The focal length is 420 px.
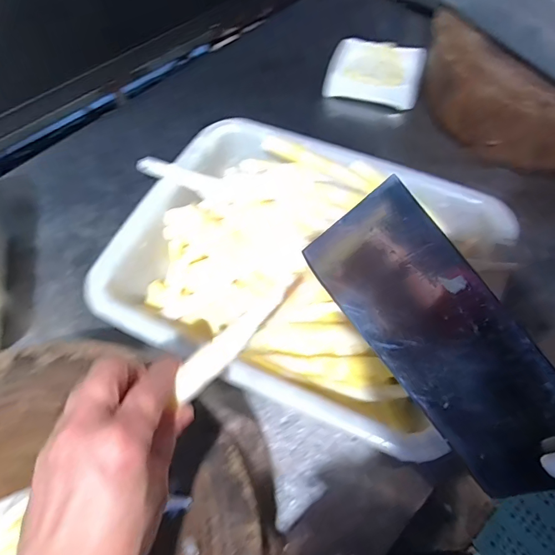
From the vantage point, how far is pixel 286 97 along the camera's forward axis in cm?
78.1

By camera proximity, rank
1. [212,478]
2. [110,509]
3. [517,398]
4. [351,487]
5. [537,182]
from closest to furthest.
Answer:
[110,509] < [517,398] < [212,478] < [351,487] < [537,182]

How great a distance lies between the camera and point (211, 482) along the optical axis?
1.189 ft

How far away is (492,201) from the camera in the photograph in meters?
0.478

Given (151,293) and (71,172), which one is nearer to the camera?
(151,293)

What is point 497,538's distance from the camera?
3.366ft

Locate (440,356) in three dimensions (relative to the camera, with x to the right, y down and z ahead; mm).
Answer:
(116, 57, 299)

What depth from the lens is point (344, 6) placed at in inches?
41.80

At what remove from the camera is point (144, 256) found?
0.504 meters

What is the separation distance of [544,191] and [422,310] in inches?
18.11

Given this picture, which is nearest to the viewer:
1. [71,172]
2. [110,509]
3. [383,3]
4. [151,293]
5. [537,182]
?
[110,509]

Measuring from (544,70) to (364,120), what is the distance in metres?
0.280

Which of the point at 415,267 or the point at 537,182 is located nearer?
the point at 415,267

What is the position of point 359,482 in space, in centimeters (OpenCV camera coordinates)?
(9.1, 22.6, 46.2)

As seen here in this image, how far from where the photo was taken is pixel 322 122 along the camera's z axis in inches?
30.55

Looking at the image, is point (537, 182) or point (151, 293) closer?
point (151, 293)

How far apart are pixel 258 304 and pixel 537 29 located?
0.510m

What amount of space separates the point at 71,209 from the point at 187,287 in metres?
0.311

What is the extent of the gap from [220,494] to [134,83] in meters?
1.211

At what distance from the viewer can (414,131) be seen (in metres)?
0.742

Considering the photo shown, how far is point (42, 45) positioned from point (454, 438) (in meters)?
1.993

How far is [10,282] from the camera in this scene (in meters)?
0.602

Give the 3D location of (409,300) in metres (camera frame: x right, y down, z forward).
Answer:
(0.093, 0.016, 0.296)
